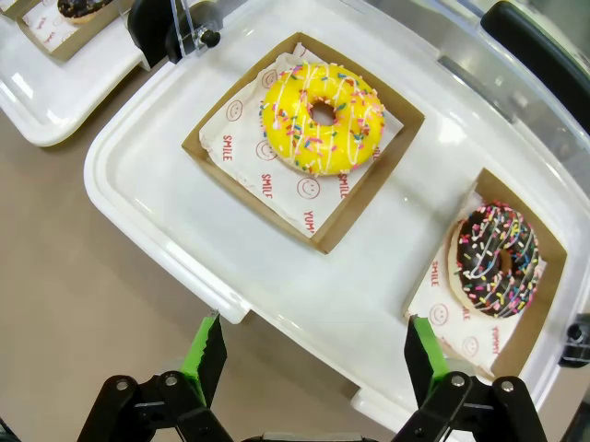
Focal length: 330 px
[request] what depth is the spot at pixel x=253, y=427 at
(in cm) Answer in JSON.
[reply] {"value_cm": 22.6}
[request] In this picture, how far from the camera is the yellow sprinkled donut? (in cm) Answer in JSON.
[reply] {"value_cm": 25.0}
[request] Could you estimate how far the spot at pixel x=171, y=269 is from the camera? (in cm) Answer in JSON.
[reply] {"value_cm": 21.6}
